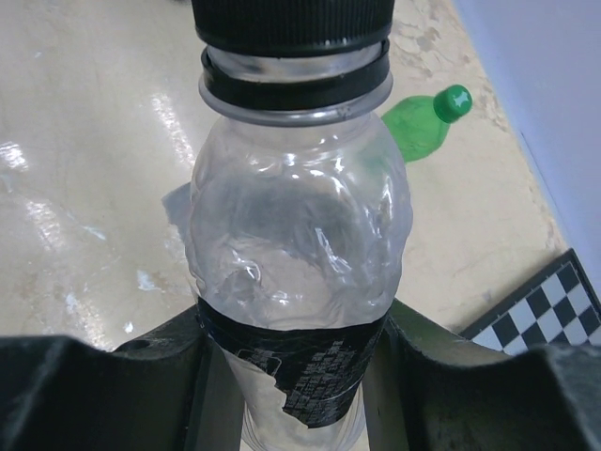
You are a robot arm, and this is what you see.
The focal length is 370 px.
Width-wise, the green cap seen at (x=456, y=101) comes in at 33 mm.
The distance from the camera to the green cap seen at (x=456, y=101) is 333 mm.
